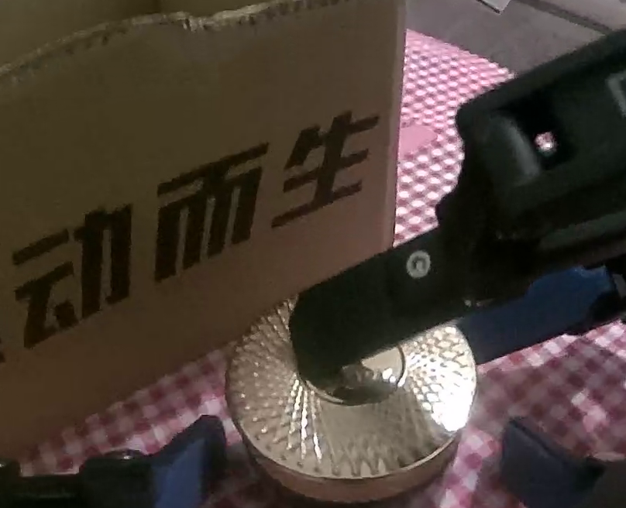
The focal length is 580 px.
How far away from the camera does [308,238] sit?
180 millimetres

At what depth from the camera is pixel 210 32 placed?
12.2 centimetres

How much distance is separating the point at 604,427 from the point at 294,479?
0.320 ft

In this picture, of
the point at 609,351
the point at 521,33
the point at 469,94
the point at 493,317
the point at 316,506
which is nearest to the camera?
the point at 316,506

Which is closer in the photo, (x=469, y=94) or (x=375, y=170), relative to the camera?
(x=375, y=170)

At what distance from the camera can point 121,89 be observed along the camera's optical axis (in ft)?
0.386

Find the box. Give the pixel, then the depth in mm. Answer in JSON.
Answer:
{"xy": [47, 196], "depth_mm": 120}

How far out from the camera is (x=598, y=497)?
0.251 ft

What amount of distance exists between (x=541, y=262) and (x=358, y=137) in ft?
0.316

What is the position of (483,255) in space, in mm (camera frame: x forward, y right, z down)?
(82, 25, 0)

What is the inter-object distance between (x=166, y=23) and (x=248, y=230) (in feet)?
0.218

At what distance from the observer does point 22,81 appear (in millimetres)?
103

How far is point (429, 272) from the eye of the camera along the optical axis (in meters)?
0.097

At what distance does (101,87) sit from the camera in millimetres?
114

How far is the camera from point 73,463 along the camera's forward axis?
15.3cm

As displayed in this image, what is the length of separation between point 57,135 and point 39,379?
7.0 cm

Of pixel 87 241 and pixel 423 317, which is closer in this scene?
pixel 423 317

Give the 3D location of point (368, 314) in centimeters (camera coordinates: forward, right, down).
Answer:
(10.8, 1.0, 1.1)
